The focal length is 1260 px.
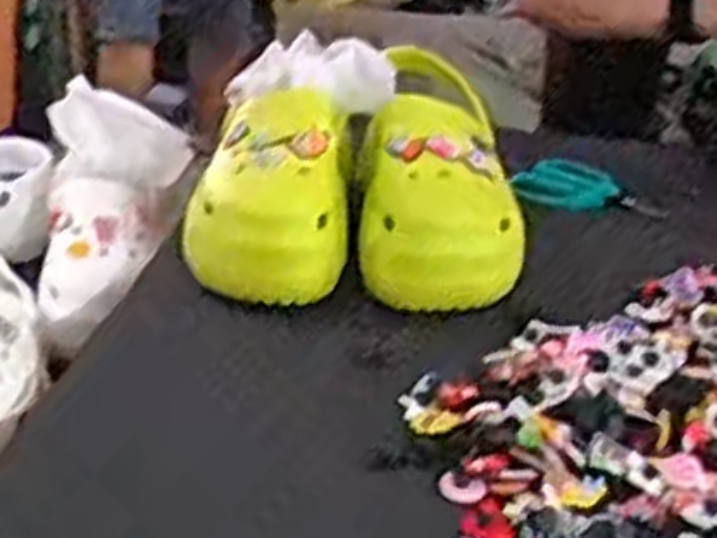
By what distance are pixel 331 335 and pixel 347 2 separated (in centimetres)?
196.0

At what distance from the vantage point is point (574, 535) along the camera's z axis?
2.131 feet

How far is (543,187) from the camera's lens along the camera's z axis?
107.5 cm

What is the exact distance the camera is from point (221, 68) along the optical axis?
2816 mm

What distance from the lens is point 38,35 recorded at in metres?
1.665

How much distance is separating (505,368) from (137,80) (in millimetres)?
2017

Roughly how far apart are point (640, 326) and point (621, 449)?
15.8 cm

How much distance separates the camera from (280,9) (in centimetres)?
274.8

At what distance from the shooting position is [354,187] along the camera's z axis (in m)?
0.927

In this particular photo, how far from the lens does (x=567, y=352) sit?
2.618 ft

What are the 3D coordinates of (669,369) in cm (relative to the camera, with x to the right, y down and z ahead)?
(19.4, 6.3, 79.0)

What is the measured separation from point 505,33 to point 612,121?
1.283m

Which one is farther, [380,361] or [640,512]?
[380,361]

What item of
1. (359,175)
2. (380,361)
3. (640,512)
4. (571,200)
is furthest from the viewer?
(571,200)

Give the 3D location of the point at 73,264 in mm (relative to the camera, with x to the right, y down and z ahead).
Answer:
(-227, -3, 994)

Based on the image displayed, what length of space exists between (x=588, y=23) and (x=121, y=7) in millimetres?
1576

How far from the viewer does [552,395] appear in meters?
0.758

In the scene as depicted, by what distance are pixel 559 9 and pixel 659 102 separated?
7.93 inches

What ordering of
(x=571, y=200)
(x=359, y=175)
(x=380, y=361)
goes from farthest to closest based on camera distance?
1. (x=571, y=200)
2. (x=359, y=175)
3. (x=380, y=361)

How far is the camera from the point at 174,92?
2887 millimetres

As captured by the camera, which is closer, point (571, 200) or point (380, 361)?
point (380, 361)

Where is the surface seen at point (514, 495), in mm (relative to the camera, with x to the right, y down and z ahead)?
(84, 122, 676)

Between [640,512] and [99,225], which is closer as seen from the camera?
[640,512]
